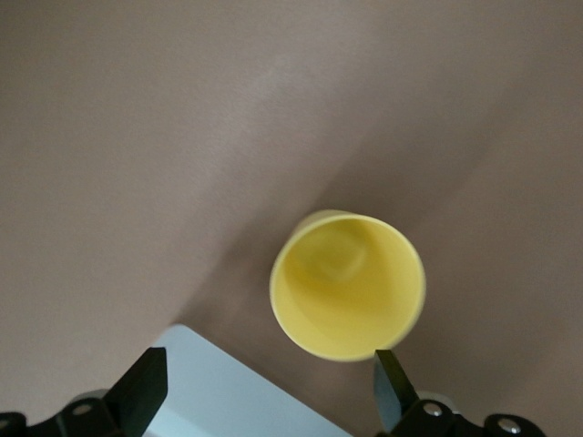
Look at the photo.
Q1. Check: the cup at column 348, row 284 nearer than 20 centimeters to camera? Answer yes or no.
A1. no

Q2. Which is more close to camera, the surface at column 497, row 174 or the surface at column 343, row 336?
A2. the surface at column 343, row 336

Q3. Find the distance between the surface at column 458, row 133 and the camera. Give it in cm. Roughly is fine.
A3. approximately 24 centimeters

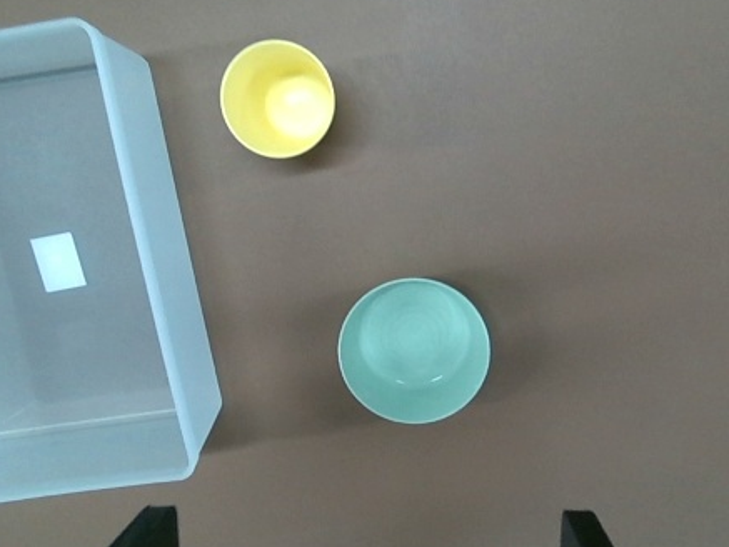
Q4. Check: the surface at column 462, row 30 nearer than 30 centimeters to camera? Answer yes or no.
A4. no

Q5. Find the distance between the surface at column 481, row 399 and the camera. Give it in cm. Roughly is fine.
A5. approximately 56 centimeters

